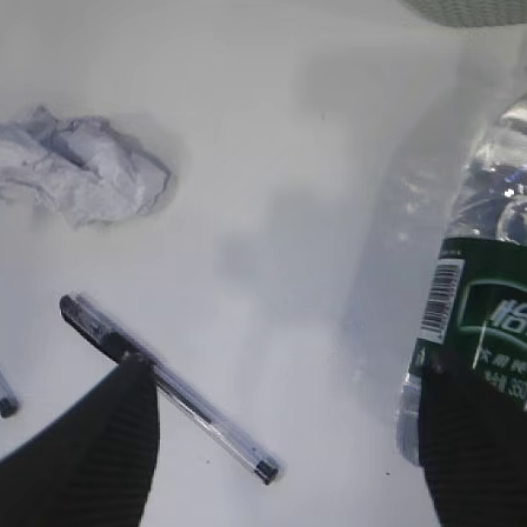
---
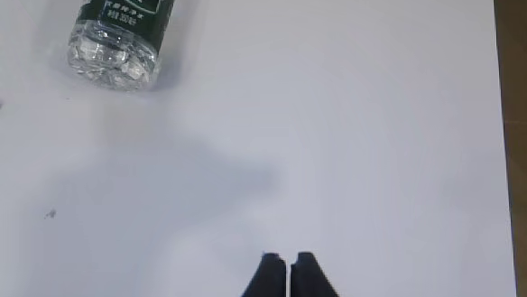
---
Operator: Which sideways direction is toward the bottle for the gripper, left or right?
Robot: left
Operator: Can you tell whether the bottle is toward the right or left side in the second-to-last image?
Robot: right
